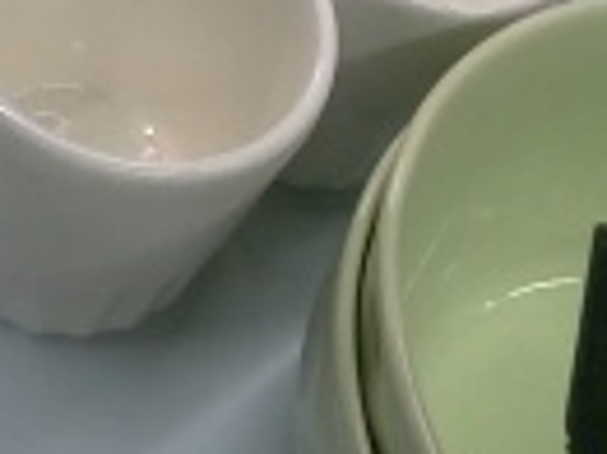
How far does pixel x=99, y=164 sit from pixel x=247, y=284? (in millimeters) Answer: 82 millimeters
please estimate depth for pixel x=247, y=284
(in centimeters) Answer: 20.8 centimeters
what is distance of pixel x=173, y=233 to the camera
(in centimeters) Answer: 15.0 centimeters
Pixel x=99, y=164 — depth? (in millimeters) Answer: 130 millimeters
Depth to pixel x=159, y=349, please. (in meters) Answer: 0.194 meters
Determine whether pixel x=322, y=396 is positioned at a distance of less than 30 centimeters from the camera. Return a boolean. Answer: True
